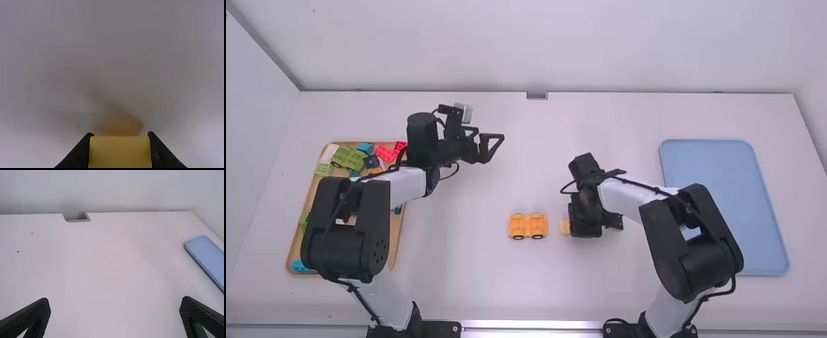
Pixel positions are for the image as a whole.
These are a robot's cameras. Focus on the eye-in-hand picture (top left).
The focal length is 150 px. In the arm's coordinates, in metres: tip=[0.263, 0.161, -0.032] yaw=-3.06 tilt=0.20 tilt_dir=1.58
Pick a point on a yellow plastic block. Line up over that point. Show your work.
Yellow plastic block: pixel (119, 157)
Spot straight below the gripper: (119, 140)
Error right in the image ≈ 0.001 m
Error up in the image ≈ 0.007 m, after correcting for the viewing angle (in raw pixels, the point is below the landing spot)
Image right, in the arm's axes = (cos(yaw), sin(yaw)) = (cos(-3.06), sin(-3.06)) = (-0.997, -0.082)
Image up, in the arm's axes = (-sin(yaw), cos(yaw)) = (0.082, -0.997)
Move = error right × image right + error up × image up = 0.001 × (-0.997, -0.082) + 0.007 × (0.082, -0.997) = (0.000, -0.007) m
New position = tip + move = (0.263, 0.161) + (0.000, -0.007) = (0.263, 0.154) m
Distance to move = √(0.000² + (-0.007)²) = 0.007 m
Lined up before moving (within 0.02 m)? 0.007 < 0.02, so yes
